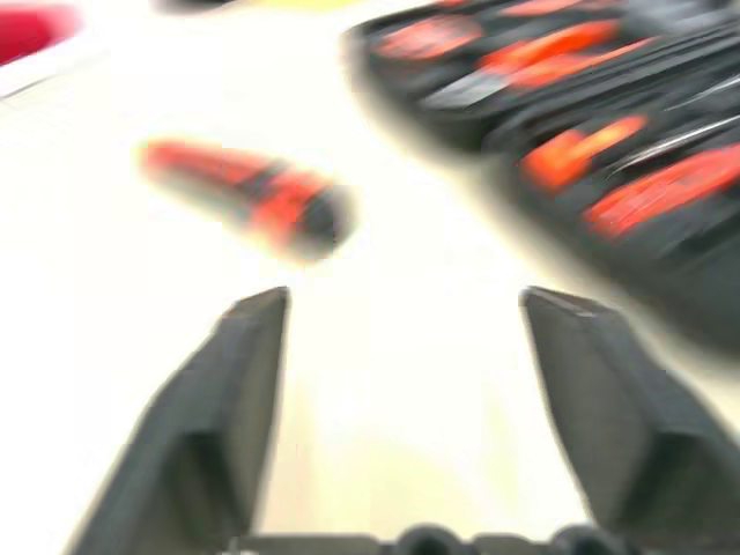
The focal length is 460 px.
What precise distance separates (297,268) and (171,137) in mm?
145

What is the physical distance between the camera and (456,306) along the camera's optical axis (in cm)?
16.5

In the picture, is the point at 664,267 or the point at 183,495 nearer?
the point at 183,495

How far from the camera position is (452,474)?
0.410 feet

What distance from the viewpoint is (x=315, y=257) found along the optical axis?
18.8 cm

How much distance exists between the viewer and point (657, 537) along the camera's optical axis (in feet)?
0.225

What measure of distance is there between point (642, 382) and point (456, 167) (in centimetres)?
17.8

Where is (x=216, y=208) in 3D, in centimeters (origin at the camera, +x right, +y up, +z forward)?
(-7.1, 3.3, 21.5)

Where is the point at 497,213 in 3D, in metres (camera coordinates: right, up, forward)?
(0.057, 0.029, 0.201)

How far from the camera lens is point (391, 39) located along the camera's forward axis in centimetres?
27.5

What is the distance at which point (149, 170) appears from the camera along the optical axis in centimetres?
24.2

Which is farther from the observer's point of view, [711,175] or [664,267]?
[711,175]

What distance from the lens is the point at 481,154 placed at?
0.229m

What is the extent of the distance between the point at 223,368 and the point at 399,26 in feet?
0.937

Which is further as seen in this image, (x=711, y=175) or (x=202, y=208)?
(x=202, y=208)

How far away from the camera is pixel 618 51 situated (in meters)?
0.252

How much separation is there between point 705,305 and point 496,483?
0.271 ft
